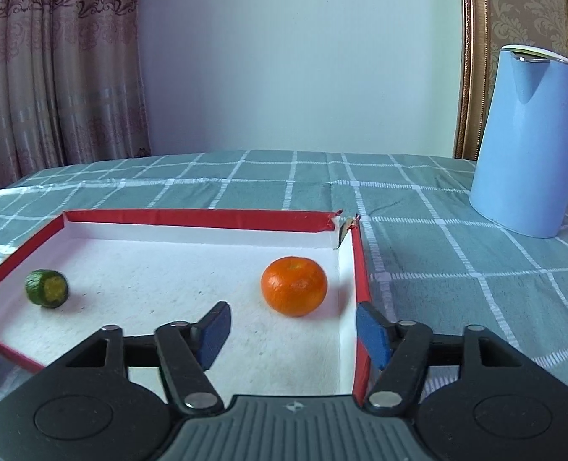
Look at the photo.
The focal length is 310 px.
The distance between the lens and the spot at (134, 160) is 59.1 centimetres.
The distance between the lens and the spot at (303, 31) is 87.7 centimetres.
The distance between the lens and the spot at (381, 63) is 84.8 centimetres.
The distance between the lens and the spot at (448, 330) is 19.1 centimetres.
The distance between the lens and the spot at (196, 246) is 29.0 centimetres.
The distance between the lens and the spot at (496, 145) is 31.8 centimetres.
